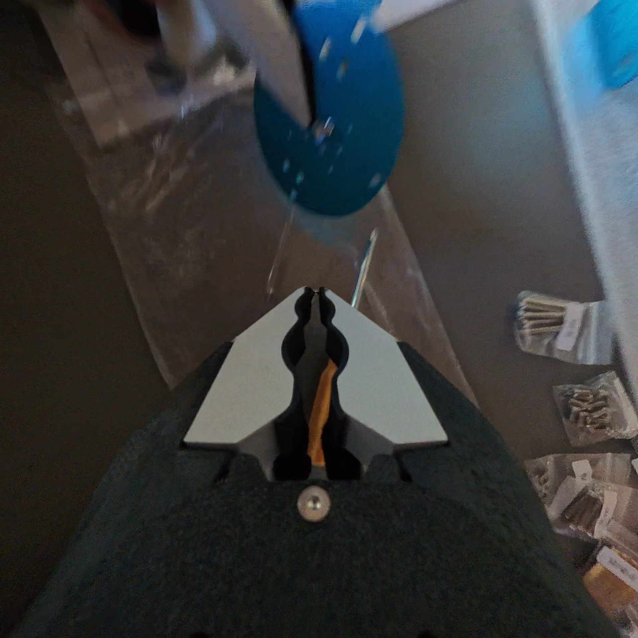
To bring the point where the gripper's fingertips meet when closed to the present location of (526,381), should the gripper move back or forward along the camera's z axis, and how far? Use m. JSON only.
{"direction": "forward", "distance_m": 0.019}

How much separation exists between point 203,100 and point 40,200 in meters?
0.12

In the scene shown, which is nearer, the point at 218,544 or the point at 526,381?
the point at 218,544

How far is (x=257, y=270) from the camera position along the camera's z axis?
0.562 feet

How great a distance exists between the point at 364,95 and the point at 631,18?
20.2 centimetres

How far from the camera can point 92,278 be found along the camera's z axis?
0.549ft

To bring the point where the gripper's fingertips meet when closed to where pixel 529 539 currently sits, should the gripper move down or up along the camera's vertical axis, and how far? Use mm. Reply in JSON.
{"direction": "down", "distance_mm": 55}

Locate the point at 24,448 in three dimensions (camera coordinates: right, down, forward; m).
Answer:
(-0.175, 0.076, 0.159)

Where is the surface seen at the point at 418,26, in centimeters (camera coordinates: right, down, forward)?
(6.8, -20.1, 18.4)

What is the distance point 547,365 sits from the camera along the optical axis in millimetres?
172

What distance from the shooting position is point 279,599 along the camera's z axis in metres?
0.04

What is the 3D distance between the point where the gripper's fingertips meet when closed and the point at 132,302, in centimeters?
11.7

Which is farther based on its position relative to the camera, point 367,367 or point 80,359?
point 80,359

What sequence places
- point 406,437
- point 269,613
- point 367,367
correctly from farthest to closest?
point 367,367, point 406,437, point 269,613

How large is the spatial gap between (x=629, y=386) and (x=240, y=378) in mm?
240

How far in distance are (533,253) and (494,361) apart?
77mm

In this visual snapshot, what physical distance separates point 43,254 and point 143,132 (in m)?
0.10

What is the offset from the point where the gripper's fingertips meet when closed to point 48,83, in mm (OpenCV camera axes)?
(-174, -137, 21)

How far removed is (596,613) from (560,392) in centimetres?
17.2

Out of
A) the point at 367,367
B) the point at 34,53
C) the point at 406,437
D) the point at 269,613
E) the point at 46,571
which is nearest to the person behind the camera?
the point at 269,613

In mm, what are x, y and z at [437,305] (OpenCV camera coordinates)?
(77, -9, 174)

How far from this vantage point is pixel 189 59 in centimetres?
12.3

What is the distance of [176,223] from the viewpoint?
17.1 centimetres

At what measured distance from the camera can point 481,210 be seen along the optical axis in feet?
0.58

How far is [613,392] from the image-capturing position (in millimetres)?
167

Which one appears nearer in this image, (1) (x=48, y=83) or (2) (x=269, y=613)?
(2) (x=269, y=613)

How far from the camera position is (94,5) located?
0.14 m
